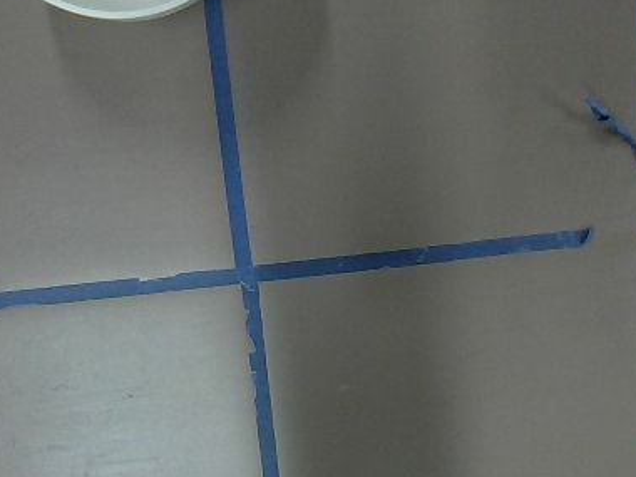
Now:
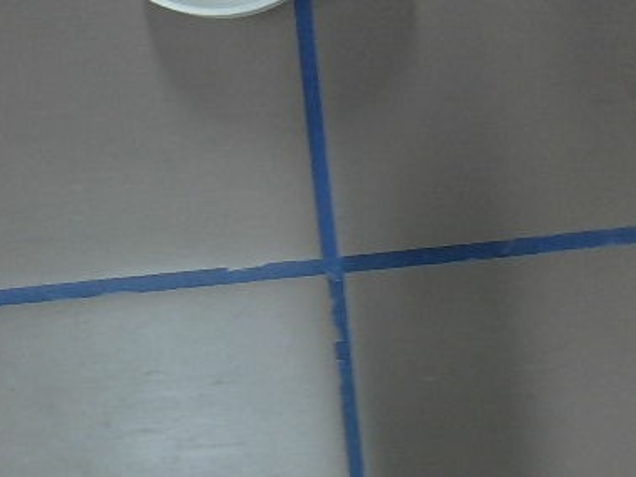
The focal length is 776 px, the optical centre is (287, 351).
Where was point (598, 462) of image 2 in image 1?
[513, 469]
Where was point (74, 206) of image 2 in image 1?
out of view
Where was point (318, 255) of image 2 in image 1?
[232, 264]
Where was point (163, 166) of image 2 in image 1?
[68, 173]
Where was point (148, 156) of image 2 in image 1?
[52, 162]
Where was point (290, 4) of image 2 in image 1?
[199, 7]
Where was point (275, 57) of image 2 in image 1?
[183, 62]
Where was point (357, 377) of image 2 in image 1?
[273, 388]
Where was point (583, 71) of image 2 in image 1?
[492, 80]
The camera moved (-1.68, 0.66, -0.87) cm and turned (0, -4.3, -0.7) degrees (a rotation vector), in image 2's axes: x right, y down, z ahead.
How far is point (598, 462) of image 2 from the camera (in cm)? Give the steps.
Same point in image 1: (513, 469)
Lens distortion: small
Corrected for the turn = (513, 469) rotated by (0, 4.3, 0.7) degrees = (576, 475)
Shift in x = 576 − 598 = -22 px
Pixels from centre = 576 − 287 = 289 px
Depth = (focal length × move right − pixels from centre × move ahead) / shift = (776 × (-1.68) − 289 × (-0.87)) / (-22) = (-1303.68 − (-251.43)) / (-22) = -1052.25 / (-22) = 47.8 cm
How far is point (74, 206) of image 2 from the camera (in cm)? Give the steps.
Same point in image 1: out of view, so can't triangulate
Depth ≈ 46.5 cm
